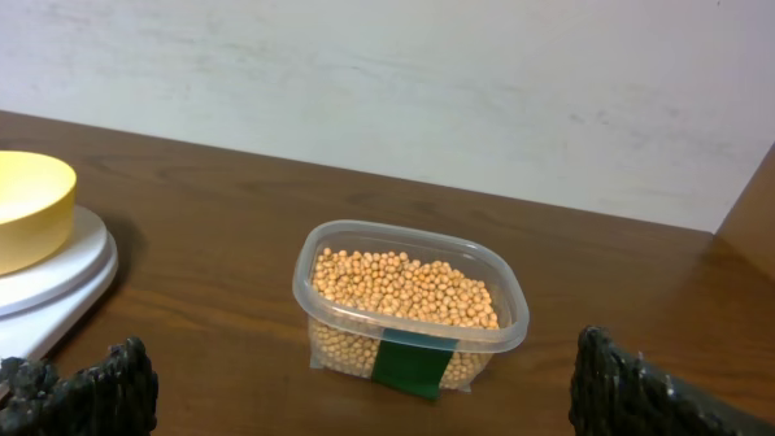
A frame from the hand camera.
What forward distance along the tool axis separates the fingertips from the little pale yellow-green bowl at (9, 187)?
23.5 centimeters
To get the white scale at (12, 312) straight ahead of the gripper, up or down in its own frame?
down
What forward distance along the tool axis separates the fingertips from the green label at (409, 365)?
14.5 centimeters
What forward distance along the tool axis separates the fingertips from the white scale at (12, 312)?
15.2 centimeters
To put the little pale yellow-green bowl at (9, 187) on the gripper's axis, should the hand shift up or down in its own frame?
down
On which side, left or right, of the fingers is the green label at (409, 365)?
right
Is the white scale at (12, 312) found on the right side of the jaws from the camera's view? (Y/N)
N
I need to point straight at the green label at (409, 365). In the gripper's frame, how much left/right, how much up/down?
right by 3.5 centimeters and down by 12.5 centimeters
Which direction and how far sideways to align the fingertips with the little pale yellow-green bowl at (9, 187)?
left by 27.1 centimeters
